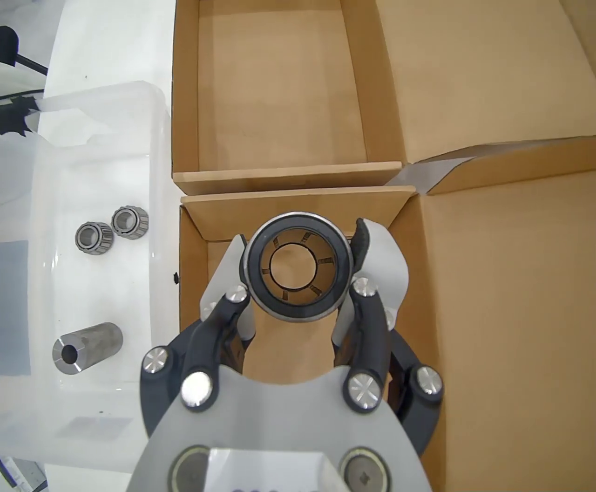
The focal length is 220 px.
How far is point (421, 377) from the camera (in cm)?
6.8
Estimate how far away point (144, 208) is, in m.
0.260
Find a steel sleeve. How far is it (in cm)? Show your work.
Position in the image: (89, 347)
Opposite edges: (79, 330), (96, 364)
Size in pixels = √((96 − 79)² + (364 − 330)²) = 38 px
True size ≈ 3.6 cm
Distance from the camera = focal length × true size ÷ size in pixels = 220 × 3.6 ÷ 38 = 20.8 cm
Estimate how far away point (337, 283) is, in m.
0.106
